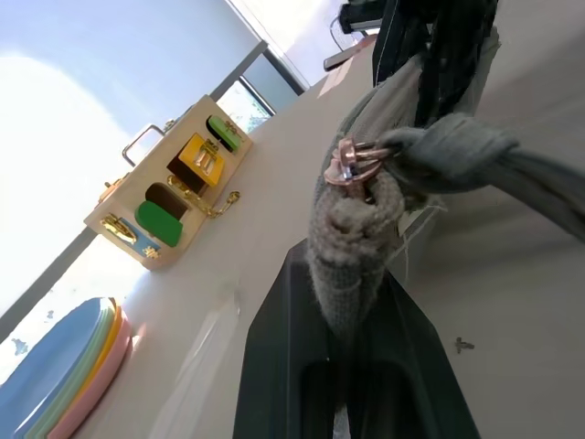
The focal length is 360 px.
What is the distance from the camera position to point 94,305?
18.18 inches

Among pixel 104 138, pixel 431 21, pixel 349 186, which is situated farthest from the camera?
pixel 104 138

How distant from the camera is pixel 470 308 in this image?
15.0 centimetres

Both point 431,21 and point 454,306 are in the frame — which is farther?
point 454,306

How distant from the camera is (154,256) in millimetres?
566

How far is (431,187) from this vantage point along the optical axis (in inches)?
2.71

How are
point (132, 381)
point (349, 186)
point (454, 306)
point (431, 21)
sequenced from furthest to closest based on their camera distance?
point (132, 381), point (454, 306), point (431, 21), point (349, 186)

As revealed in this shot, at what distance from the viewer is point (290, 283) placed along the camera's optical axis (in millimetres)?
69

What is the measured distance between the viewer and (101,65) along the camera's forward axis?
93.6 centimetres

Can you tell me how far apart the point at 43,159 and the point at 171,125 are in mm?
356

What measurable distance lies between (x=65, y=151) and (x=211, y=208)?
19.25 inches

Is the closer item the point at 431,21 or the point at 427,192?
the point at 427,192

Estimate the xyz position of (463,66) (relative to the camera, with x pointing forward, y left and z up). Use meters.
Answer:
(0.119, -0.057, 0.052)

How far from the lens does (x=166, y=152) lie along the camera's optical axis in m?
0.568

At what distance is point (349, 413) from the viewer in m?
0.065

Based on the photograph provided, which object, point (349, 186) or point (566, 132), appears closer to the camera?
point (349, 186)

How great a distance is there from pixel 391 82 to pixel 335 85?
490 millimetres

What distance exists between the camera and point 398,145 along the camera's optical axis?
0.071m

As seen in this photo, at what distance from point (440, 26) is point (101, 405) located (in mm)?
425

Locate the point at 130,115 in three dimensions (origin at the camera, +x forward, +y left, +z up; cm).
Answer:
(94.7, 42.9, 28.0)

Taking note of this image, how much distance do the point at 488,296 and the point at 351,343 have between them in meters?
0.111

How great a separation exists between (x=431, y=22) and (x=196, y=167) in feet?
1.565

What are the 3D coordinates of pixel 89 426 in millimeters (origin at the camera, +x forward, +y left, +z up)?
(347, 198, -200)
